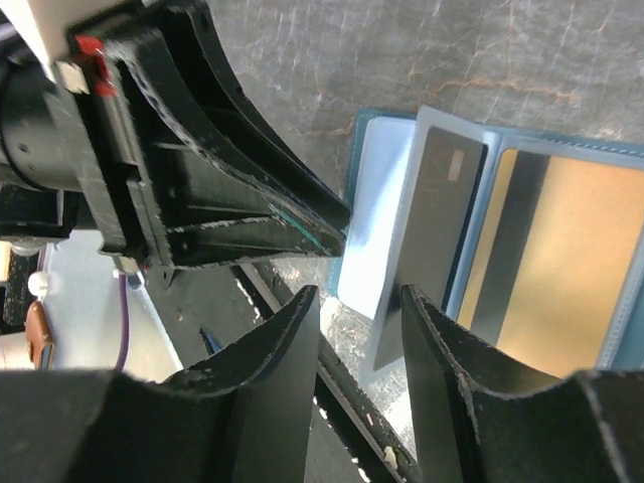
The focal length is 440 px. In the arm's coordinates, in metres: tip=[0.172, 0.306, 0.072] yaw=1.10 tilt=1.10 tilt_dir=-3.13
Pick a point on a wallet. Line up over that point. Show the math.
Wallet: pixel (542, 226)
Where the gripper would land: (376, 291)
Offset right in the picture ≈ 0.043 m
Offset up in the picture ≈ 0.023 m
Picture right, in the arm's axes = (cos(yaw), sin(yaw)) = (cos(1.10), sin(1.10)) = (0.454, 0.891)
Picture up, in the arm's axes = (-sin(yaw), cos(yaw)) = (-0.891, 0.454)
Move = offset right · picture right + offset up · picture up = 0.043 · (0.454, 0.891) + 0.023 · (-0.891, 0.454) = (-0.001, 0.049) m
Goal = tip + move = (0.172, 0.306) + (-0.001, 0.049) = (0.171, 0.355) m
Length of the move = √((-0.001)² + 0.049²) = 0.049 m
Lined up already (within 0.02 m)? 0.049 ≥ 0.02, so no
